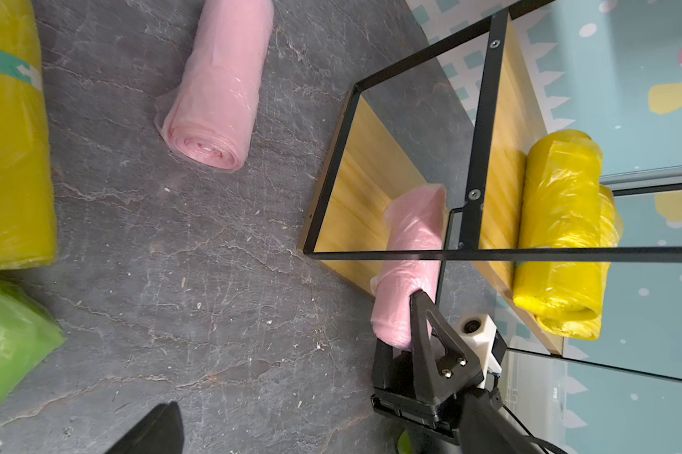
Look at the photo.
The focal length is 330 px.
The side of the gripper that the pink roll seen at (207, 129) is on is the left.
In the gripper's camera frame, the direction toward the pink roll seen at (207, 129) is up.
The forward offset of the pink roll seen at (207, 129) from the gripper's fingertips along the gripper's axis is 166mm.
